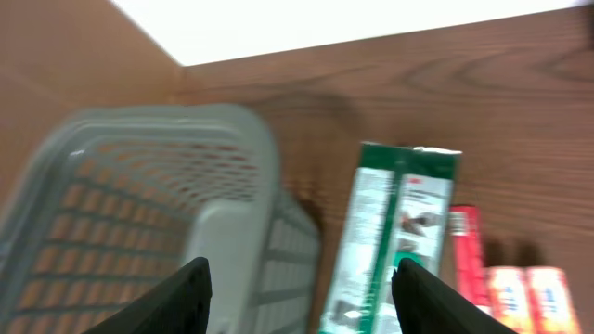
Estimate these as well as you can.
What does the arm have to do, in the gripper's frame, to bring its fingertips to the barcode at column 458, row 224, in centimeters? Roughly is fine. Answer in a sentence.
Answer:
Go 21 cm to the right, 17 cm down and 25 cm forward.
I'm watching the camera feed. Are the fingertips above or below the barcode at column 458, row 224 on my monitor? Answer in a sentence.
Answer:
The fingertips appear below the barcode at column 458, row 224 in the frame.
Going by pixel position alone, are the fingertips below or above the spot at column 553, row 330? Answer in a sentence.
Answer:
In the photo, the fingertips are above the spot at column 553, row 330.
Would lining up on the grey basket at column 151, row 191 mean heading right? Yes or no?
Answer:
No.
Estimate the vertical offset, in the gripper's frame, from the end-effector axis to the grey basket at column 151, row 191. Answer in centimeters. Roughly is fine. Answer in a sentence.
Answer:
Shift 16 cm down.
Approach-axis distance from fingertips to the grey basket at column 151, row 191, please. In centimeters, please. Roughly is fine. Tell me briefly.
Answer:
Still 32 cm.
